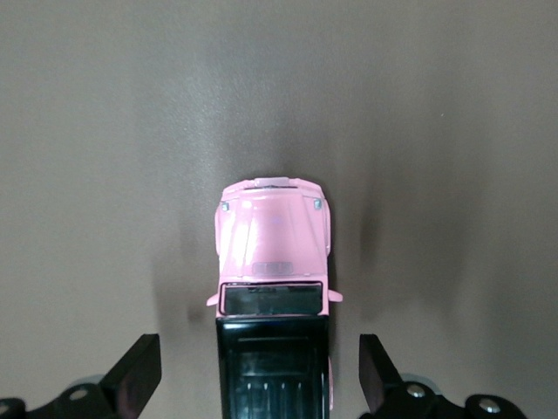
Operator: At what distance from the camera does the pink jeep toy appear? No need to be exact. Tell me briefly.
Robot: 0.13 meters from the camera.
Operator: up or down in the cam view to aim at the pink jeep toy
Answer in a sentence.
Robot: It's up.
